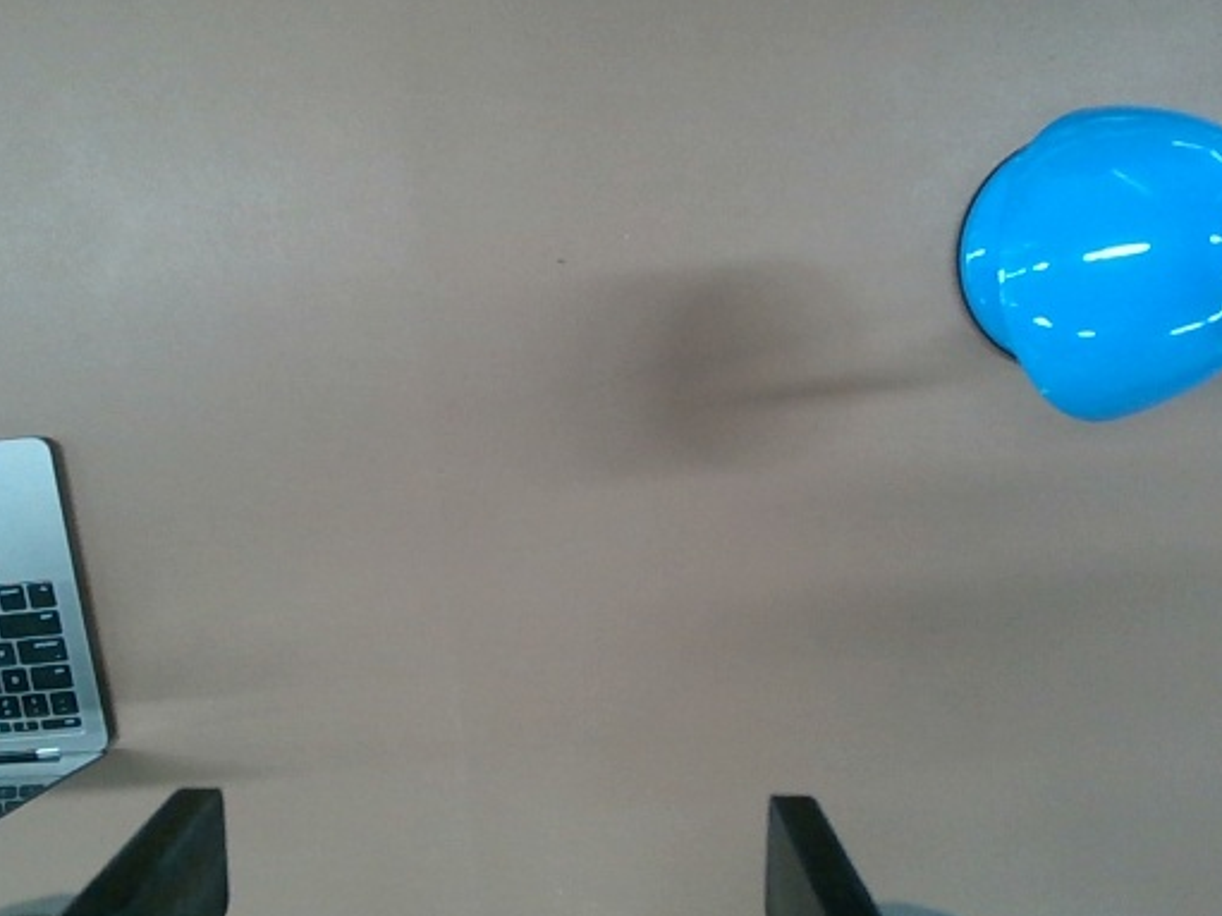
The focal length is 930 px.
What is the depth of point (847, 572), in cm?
59.8
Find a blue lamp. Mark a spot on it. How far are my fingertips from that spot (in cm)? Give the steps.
Where the fingertips would meet: at (504, 814), depth ≈ 16.4 cm
Blue lamp: at (1141, 240), depth ≈ 32.2 cm
Ahead = object depth - fingertip depth = 32.2 - 16.4 = 15.8 cm
Right of the fingertips ≈ 21.3 cm
Down from the fingertips ≈ -14.3 cm
Total distance = sqrt(ahead^2 + right^2 + down^2) = sqrt(15.8^2 + 21.3^2 + (-14.3)^2) = 30.1 cm
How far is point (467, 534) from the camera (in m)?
0.592
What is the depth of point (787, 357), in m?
0.573
